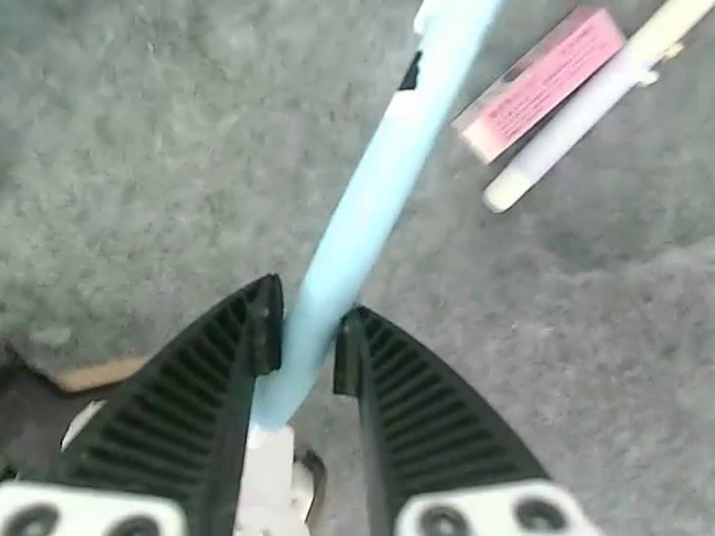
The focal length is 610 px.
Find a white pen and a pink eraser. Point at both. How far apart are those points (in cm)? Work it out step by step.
White pen: at (653, 42), depth ≈ 21.2 cm
Pink eraser: at (550, 72), depth ≈ 20.6 cm
Difference in the image plane ≈ 3.9 cm
Depth difference = 21.2 - 20.6 = 0.6 cm
Distance = √(difference in the image plane² + depth difference²) = √(3.9² + 0.6²) = 3.9 cm
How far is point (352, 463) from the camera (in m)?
0.257
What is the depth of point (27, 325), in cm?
23.6
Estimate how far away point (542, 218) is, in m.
0.232
